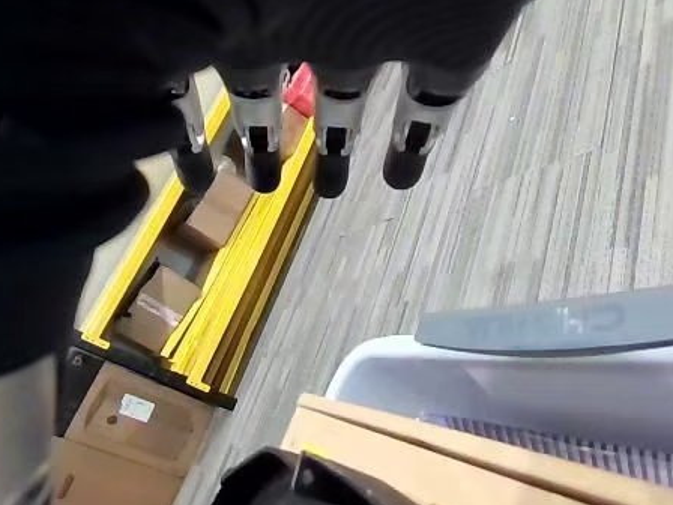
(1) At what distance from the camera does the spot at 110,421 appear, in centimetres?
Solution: 151.9 centimetres
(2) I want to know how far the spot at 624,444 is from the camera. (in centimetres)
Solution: 24.9 centimetres
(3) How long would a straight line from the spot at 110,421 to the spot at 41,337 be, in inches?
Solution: 67.2 inches
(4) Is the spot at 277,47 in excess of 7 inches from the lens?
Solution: no
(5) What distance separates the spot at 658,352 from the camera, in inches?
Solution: 8.4 inches
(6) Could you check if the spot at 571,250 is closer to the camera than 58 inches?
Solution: yes
